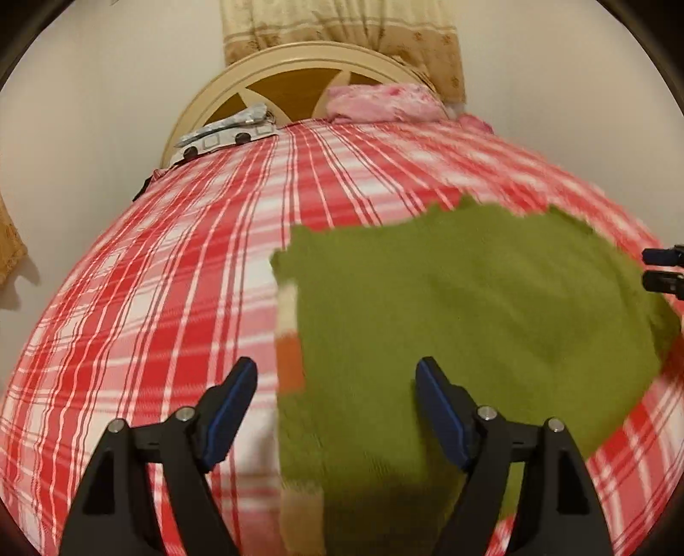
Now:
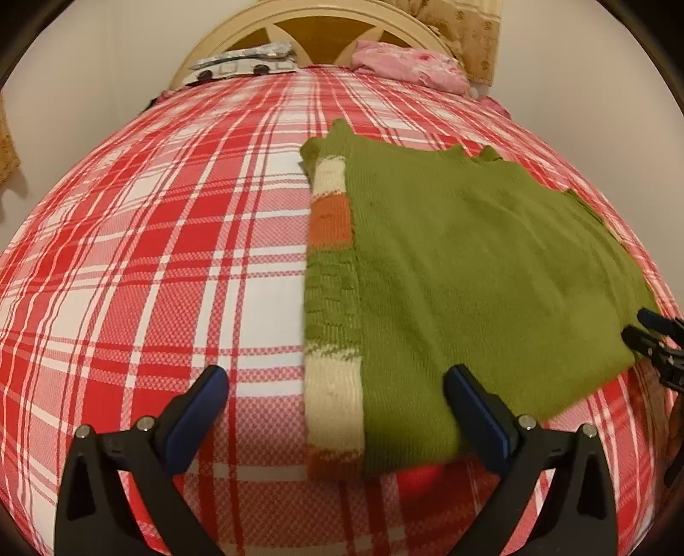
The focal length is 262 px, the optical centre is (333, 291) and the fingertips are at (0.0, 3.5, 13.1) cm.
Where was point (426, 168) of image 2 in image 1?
[395, 256]
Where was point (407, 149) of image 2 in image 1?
[377, 229]
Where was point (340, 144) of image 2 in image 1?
[299, 257]
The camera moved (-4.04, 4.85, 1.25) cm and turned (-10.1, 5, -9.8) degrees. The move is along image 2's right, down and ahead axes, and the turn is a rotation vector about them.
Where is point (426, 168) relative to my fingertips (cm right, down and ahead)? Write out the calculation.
Match in image 1: (395, 256)
Lens distortion: too large to triangulate
Depth by eye ≈ 19.9 cm
Right of the camera ≈ 8.0 cm
Down from the camera ≈ -10.7 cm
From the fingertips = (right, down, depth) - fingertips = (8.0, -10.7, 19.9) - (0.0, 3.5, 13.1) = (8.0, -14.2, 6.8) cm
Would closing now pinch that exact spot? no
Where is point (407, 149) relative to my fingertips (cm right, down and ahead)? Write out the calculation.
Match in image 1: (377, 229)
Lens distortion: too large to triangulate
Depth by eye ≈ 25.0 cm
Right of the camera ≈ 8.1 cm
Down from the camera ≈ -15.6 cm
From the fingertips = (right, down, depth) - fingertips = (8.1, -15.6, 25.0) - (0.0, 3.5, 13.1) = (8.1, -19.1, 11.9) cm
Would closing now pinch that exact spot? no
